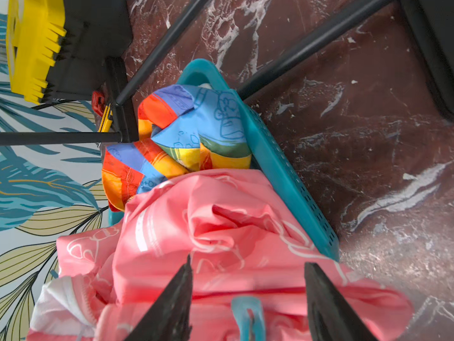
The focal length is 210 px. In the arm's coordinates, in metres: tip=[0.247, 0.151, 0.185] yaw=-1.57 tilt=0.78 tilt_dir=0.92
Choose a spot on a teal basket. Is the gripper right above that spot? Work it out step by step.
Teal basket: pixel (281, 176)
Where the gripper would land: (348, 200)
Gap right in the image ≈ -0.028 m
Gap up in the image ≈ 0.030 m
Image right, in the arm's axes = (cos(yaw), sin(yaw)) = (cos(-1.57), sin(-1.57)) = (0.001, -1.000)
Image up, in the arm's axes = (-sin(yaw), cos(yaw)) = (1.000, 0.001)
Move = gap right * image right + gap up * image up = -0.028 * (0.001, -1.000) + 0.030 * (1.000, 0.001) = (0.030, 0.028) m
Target = tip + move = (0.247, 0.151) + (0.030, 0.028) = (0.277, 0.179) m
Length of the move = sqrt(0.030^2 + 0.028^2) = 0.041 m
Lined up (within 0.02 m)? 0.041 >= 0.02, so no
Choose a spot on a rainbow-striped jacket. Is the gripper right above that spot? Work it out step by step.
Rainbow-striped jacket: pixel (186, 123)
Where the gripper would land: (348, 200)
Gap right in the image ≈ -0.097 m
Gap up in the image ≈ 0.071 m
Image right, in the arm's axes = (cos(yaw), sin(yaw)) = (cos(-1.57), sin(-1.57)) = (0.001, -1.000)
Image up, in the arm's axes = (-sin(yaw), cos(yaw)) = (1.000, 0.001)
Move = gap right * image right + gap up * image up = -0.097 * (0.001, -1.000) + 0.071 * (1.000, 0.001) = (0.071, 0.097) m
Target = tip + move = (0.247, 0.151) + (0.071, 0.097) = (0.318, 0.248) m
Length of the move = sqrt(0.071^2 + 0.097^2) = 0.120 m
Lined up (within 0.02 m)? 0.120 >= 0.02, so no
